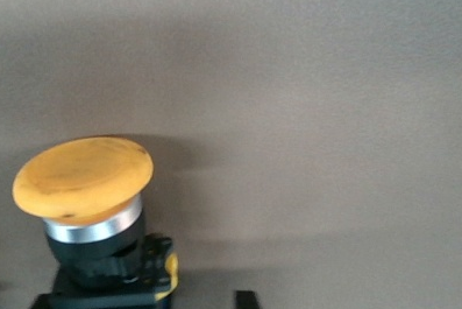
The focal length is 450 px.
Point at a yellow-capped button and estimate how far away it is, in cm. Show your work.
Position in the image: (78, 183)
Opposite edges: (14, 180), (149, 180)
Apparent size = 149 − 14 = 135 px
Actual size ≈ 3.6 cm
Distance from the camera = focal length × actual size ÷ apparent size = 450 × 3.6 ÷ 135 = 12.0 cm
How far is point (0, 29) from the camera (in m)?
0.130
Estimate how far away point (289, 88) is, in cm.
13.5
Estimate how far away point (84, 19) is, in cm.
12.9
